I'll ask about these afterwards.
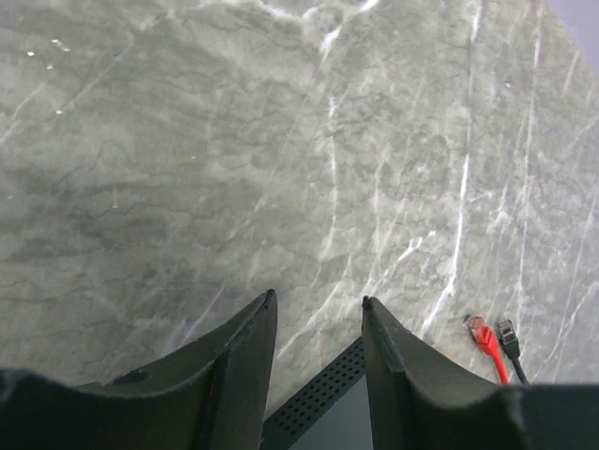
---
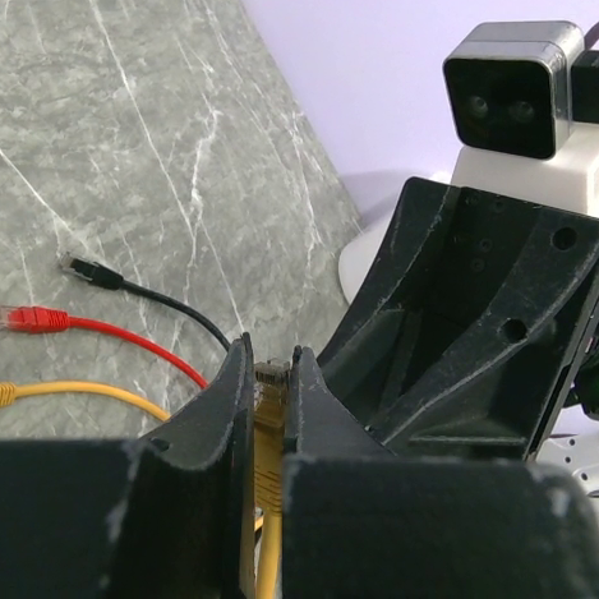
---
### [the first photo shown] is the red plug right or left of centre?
right

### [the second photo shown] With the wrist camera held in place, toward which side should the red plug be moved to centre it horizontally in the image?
right

